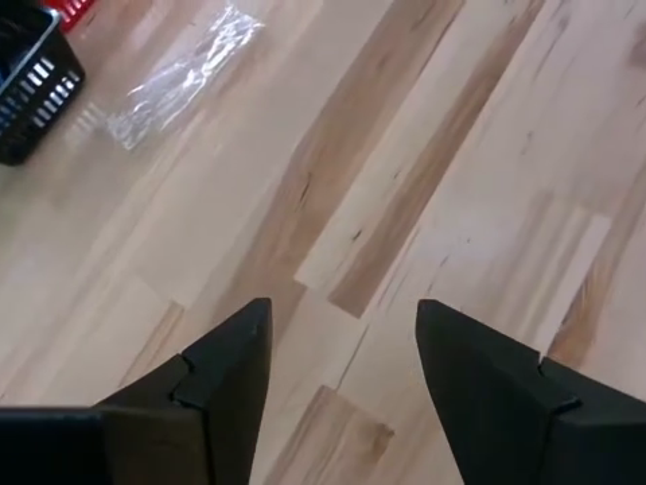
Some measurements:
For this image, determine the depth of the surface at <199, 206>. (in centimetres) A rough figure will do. 27
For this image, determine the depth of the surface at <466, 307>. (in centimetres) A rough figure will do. 23
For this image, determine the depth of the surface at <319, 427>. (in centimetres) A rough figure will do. 23
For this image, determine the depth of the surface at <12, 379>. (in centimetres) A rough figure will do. 26
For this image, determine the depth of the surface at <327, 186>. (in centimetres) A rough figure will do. 27
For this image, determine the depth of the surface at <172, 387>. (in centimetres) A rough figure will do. 6
